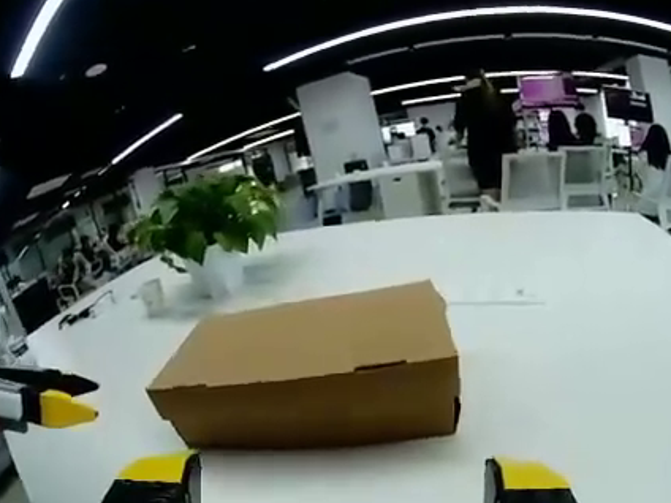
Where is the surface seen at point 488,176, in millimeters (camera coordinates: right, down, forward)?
(1221, -644, 2477)

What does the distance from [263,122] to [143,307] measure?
213.73 inches

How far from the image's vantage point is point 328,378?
242 millimetres

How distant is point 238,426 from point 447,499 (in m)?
0.198

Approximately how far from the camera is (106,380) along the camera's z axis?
0.490m

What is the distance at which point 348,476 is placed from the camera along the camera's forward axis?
0.235 metres

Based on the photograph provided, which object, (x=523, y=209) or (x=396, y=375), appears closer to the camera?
(x=396, y=375)

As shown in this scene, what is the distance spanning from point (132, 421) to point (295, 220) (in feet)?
16.235

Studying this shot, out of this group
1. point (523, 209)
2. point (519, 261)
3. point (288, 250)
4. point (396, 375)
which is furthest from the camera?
point (523, 209)

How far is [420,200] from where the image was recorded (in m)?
3.141

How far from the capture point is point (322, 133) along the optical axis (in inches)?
222.48

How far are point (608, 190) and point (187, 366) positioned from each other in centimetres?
276.4

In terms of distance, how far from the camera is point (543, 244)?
25.22 inches

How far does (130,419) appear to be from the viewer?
1.191 feet

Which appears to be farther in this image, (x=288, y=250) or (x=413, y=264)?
(x=288, y=250)

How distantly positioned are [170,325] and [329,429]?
55.9 centimetres

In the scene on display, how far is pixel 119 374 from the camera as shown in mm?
504

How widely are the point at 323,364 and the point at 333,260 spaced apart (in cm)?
59.2

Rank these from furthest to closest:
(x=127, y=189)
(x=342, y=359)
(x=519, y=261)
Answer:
1. (x=127, y=189)
2. (x=519, y=261)
3. (x=342, y=359)

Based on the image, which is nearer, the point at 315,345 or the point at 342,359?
the point at 342,359

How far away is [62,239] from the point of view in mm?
4592

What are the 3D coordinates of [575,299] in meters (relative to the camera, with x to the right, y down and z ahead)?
(0.359, 0.058, 0.406)

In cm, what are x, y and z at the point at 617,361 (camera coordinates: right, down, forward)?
(31.9, 10.8, 26.1)
